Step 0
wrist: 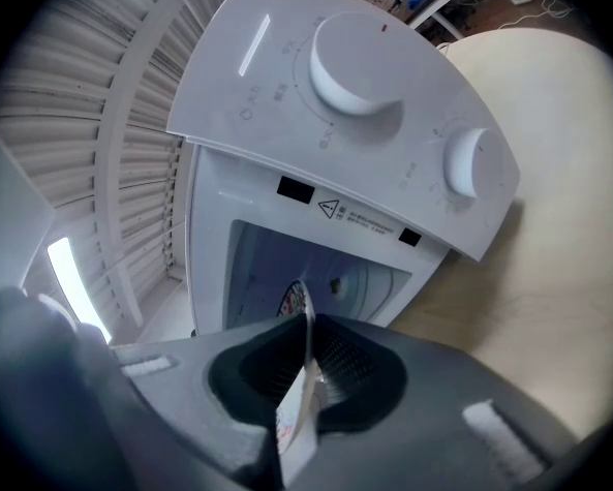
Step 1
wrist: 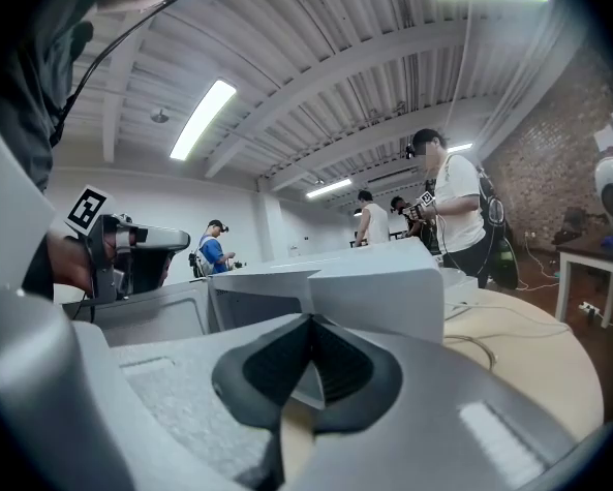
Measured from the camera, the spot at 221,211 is 9 ft away.
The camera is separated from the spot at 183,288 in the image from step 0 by 9 ft.
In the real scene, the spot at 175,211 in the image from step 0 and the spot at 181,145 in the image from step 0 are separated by 4 ft, point to point.
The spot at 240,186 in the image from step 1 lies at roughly 10 ft from the camera.
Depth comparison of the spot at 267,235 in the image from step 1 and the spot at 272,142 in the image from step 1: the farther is the spot at 267,235 in the image from step 1.
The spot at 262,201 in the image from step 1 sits 11 ft from the camera.
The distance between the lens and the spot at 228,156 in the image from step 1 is 7 ft.
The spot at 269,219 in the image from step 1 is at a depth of 11 ft.
